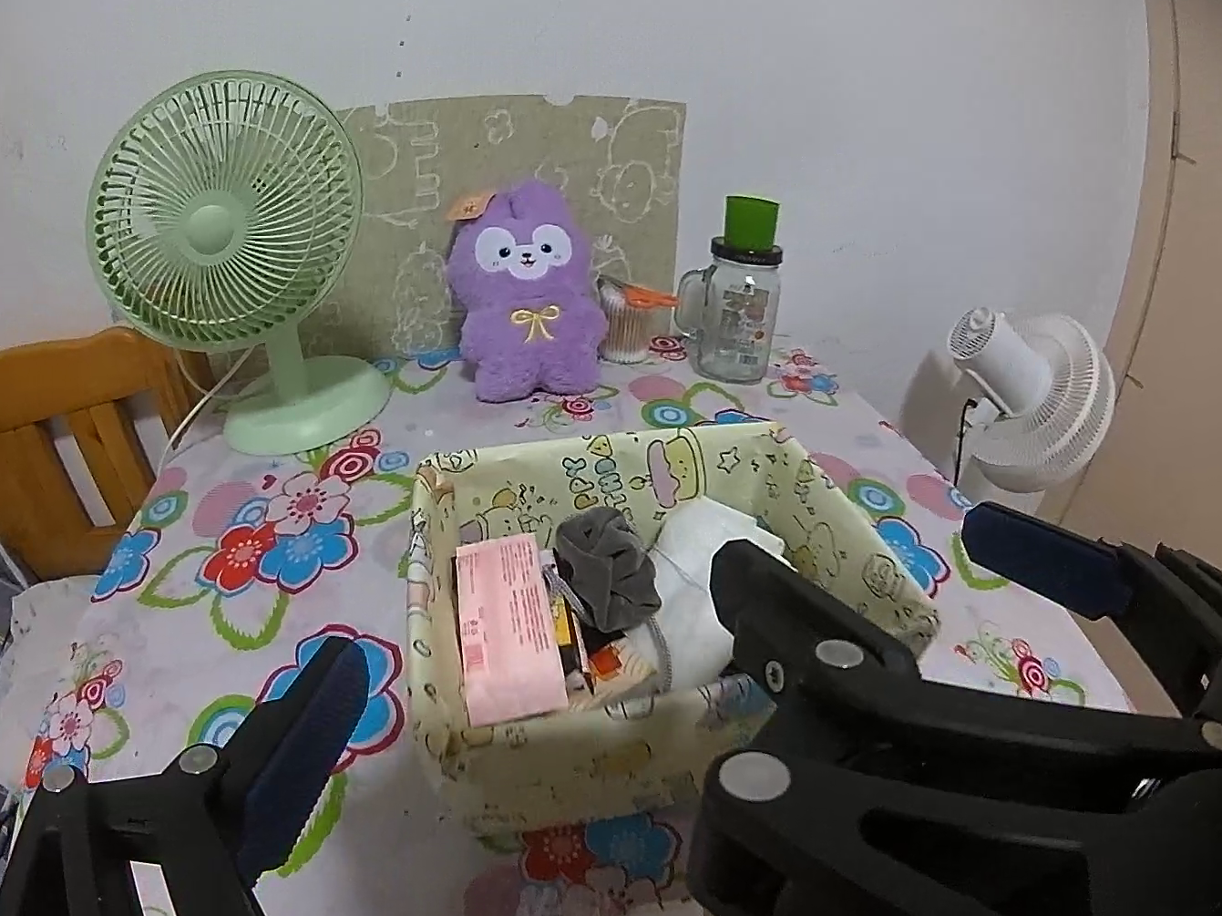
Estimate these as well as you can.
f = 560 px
Prompt: Tell me if the purple plush toy is wider than 230 mm.
Response: No.

Prompt: Work out how far the pink printed packet seen at (514, 676) is from the yellow cartoon-print fabric bin seen at (641, 754).
Response: Somewhere around 64 mm.

